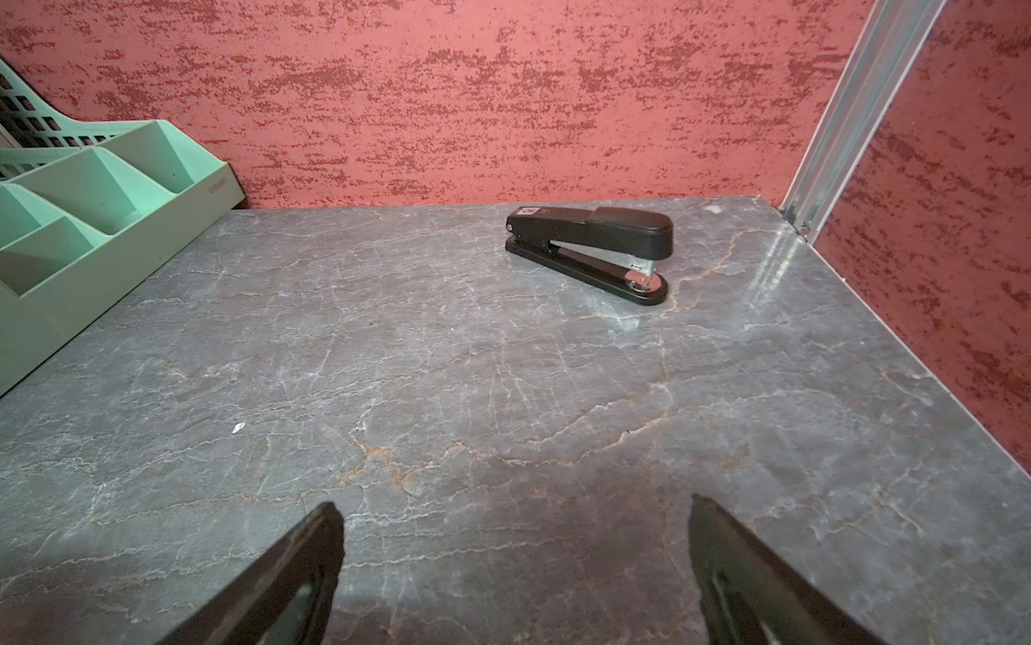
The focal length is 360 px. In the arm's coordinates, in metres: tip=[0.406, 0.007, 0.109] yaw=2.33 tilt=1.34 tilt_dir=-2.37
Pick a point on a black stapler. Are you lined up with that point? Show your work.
Black stapler: pixel (592, 251)
Spot straight below the gripper: (522, 622)
Gap right in the picture ≈ 0.068 m
Gap up in the picture ≈ 0.237 m
Picture right, in the arm's axes = (cos(yaw), sin(yaw)) = (cos(2.33), sin(2.33)) = (-0.688, 0.725)
Picture up, in the arm's axes = (-sin(yaw), cos(yaw)) = (-0.725, -0.688)
Move = gap right · picture right + gap up · picture up = 0.068 · (-0.688, 0.725) + 0.237 · (-0.725, -0.688) = (-0.219, -0.114) m
Target = tip + move = (0.406, 0.007) + (-0.219, -0.114) = (0.187, -0.107) m
Distance to move = √((-0.219)² + (-0.114)²) = 0.247 m
Lined up (within 0.02 m)? 0.247 ≥ 0.02, so no
